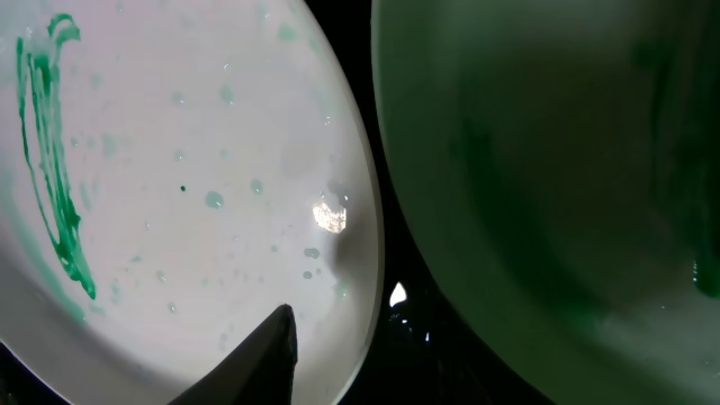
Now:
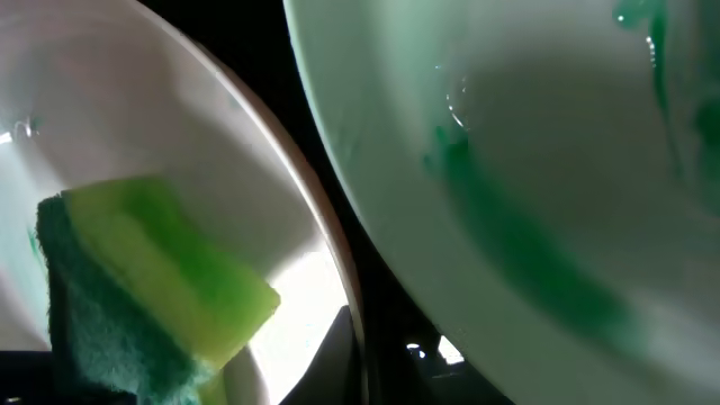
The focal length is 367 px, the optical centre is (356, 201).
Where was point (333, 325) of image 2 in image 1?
moved
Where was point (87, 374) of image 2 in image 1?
moved
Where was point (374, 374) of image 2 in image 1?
on the gripper
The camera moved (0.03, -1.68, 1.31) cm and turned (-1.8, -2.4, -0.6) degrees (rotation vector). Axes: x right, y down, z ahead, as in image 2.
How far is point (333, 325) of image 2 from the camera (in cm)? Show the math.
Match in image 1: it moved, so can't triangulate
Estimated depth: about 8.3 cm
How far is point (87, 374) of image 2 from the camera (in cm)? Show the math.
Match in image 1: it moved, so can't triangulate
Estimated depth: about 8.4 cm
